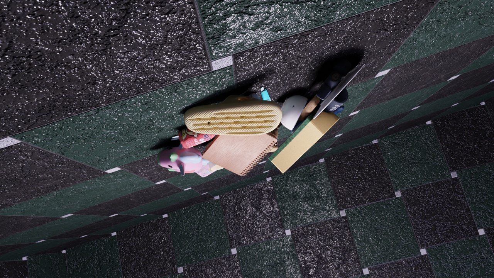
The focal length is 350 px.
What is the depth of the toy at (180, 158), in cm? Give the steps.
Edges: (158, 164), (201, 152)
True span parallel to the image plane: about 15.0 cm
Span in the image = sqrt((201 - 158)^2 + (164 - 152)^2) = 45 px
Depth = focal length * true span / span in the image = 350 * 15.0 / 45 = 116.7 cm
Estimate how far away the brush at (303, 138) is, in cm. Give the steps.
Edges: (274, 166), (331, 112)
True span parallel to the image plane: about 28.0 cm
Span in the image = sqrt((331 - 274)^2 + (166 - 112)^2) = 79 px
Depth = focal length * true span / span in the image = 350 * 28.0 / 79 = 124.1 cm
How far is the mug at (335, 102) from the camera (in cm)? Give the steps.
Edges: (346, 89), (326, 111)
True span parallel to the image plane: about 10.1 cm
Span in the image = sqrt((346 - 326)^2 + (111 - 89)^2) = 30 px
Depth = focal length * true span / span in the image = 350 * 10.1 / 30 = 117.8 cm
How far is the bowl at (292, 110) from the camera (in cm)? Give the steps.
Edges: (300, 95), (284, 127)
True span parallel to the image plane: about 11.2 cm
Span in the image = sqrt((300 - 284)^2 + (127 - 95)^2) = 36 px
Depth = focal length * true span / span in the image = 350 * 11.2 / 36 = 108.9 cm
